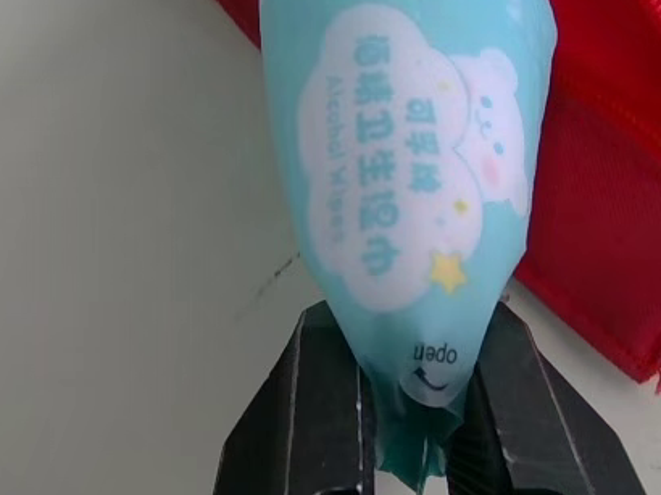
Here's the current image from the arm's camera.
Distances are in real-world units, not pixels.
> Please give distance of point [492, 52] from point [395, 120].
15 millimeters.
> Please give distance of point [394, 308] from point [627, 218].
59 millimeters.
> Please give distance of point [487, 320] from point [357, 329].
14 millimeters.
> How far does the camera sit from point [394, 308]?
66 millimeters.
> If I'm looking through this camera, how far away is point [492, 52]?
73 millimeters.
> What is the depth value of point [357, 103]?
70 millimeters.
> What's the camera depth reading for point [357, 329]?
68 millimeters.
